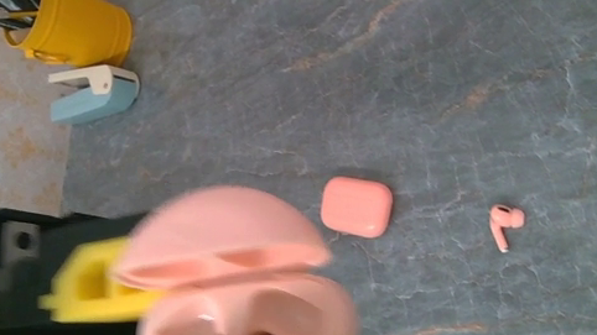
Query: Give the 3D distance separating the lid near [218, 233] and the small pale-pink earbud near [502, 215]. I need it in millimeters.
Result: 283 mm
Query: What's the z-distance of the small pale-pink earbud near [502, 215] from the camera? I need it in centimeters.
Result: 33.0 cm
